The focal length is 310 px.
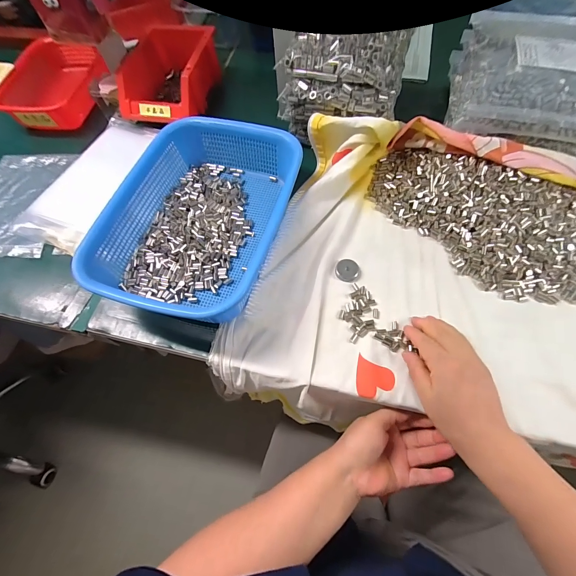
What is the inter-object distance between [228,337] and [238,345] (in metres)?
0.015

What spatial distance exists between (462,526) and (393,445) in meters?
0.157

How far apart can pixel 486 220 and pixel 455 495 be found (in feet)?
1.213

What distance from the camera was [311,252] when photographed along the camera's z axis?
41.3 centimetres

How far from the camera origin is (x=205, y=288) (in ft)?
1.303

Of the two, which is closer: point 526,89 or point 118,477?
point 526,89

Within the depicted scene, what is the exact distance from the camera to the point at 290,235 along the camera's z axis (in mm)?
407

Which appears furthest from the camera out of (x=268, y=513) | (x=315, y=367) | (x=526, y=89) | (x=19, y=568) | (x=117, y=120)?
(x=19, y=568)

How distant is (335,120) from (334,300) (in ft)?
0.784

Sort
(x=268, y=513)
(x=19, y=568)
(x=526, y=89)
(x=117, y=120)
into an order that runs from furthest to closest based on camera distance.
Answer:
(x=19, y=568) > (x=117, y=120) > (x=526, y=89) > (x=268, y=513)

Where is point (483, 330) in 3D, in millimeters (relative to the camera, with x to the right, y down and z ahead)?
(226, 49, 363)

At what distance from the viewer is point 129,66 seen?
20.28 inches

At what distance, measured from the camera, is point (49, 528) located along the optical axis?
1.014 metres

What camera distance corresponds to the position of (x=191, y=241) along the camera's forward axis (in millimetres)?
419

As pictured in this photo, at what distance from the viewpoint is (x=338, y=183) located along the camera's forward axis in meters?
0.433

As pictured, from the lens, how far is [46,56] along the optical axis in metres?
0.590

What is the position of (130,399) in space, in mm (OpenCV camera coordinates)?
(-557, 394, 1113)

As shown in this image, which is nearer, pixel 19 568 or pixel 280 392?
pixel 280 392

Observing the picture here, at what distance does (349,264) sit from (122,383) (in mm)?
1020

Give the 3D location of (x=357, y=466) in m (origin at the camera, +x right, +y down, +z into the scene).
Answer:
(0.071, 0.182, 0.321)

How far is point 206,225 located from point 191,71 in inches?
10.36

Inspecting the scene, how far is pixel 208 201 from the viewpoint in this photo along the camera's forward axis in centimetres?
45.4
